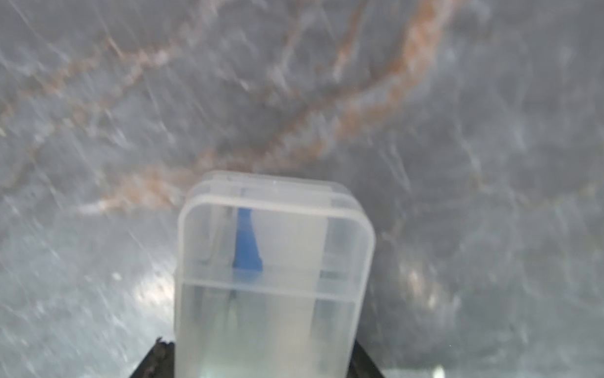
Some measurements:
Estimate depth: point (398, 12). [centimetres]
7.2 cm
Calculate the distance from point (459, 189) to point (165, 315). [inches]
3.5 in
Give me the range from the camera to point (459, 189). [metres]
0.085 m
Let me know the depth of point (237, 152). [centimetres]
8.2 cm
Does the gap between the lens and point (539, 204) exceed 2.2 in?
yes
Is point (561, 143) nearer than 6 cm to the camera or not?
no
